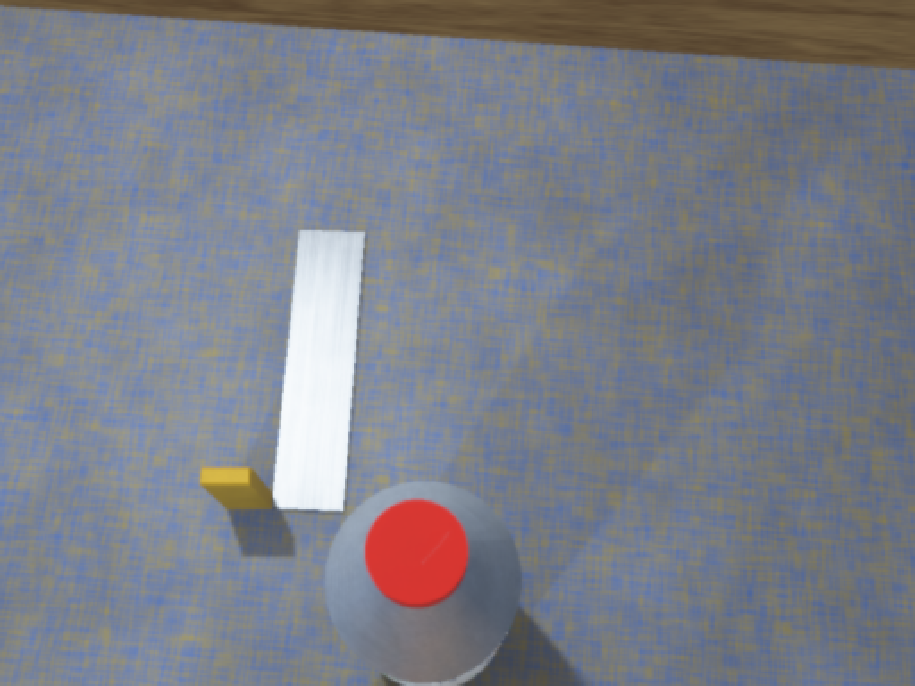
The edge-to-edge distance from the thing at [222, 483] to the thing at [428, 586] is 2.4 inches.
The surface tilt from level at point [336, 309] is 0 degrees.
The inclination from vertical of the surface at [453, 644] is 26 degrees.
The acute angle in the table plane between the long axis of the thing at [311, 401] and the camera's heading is 2 degrees.
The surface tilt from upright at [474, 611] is 26 degrees.
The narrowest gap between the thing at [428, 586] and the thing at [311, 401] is 1.3 inches.
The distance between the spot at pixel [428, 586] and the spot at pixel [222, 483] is 7.6 inches.
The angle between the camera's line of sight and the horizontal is 71 degrees.
